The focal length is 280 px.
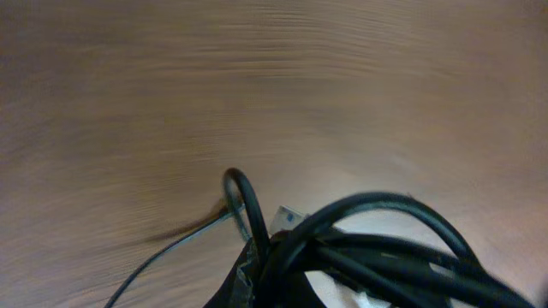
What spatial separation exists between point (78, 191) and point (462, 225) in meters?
0.371

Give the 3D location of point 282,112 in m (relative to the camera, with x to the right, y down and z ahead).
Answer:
(0.007, -0.036, 0.238)

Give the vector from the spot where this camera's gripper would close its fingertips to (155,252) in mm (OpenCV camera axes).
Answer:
(-83, 35, 99)

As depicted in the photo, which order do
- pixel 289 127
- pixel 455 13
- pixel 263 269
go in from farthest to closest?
pixel 455 13 → pixel 289 127 → pixel 263 269

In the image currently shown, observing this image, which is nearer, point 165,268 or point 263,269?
point 263,269

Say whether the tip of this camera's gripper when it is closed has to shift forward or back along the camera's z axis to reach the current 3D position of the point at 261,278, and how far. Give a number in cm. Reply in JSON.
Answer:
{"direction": "back", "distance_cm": 2.9}

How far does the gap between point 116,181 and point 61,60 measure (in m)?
0.087

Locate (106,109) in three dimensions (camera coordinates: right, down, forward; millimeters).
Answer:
(-115, -31, 189)

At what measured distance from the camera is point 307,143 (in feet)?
0.804

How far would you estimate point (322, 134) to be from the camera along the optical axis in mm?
251

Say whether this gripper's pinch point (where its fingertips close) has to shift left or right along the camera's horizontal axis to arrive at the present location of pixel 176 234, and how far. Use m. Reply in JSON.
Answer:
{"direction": "left", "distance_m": 0.070}

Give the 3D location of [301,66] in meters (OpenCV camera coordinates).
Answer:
(0.024, -0.079, 0.248)

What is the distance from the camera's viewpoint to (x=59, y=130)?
0.583 feet

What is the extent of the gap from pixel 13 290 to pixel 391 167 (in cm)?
30.4

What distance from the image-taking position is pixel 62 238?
0.175 metres

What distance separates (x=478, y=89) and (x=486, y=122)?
4.3 centimetres

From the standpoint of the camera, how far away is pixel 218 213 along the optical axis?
212 mm

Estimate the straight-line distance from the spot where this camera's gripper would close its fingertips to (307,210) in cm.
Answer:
14.9

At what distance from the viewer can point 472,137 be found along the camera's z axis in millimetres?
329

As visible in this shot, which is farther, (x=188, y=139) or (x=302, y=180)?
(x=302, y=180)

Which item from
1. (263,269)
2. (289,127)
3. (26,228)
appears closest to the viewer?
(263,269)

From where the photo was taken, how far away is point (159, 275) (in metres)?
0.194

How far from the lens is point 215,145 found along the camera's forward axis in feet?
0.705

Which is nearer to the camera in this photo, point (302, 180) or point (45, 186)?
point (45, 186)

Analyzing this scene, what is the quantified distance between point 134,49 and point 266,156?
12.5cm

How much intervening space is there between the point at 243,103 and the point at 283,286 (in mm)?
179

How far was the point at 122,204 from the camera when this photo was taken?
0.188m
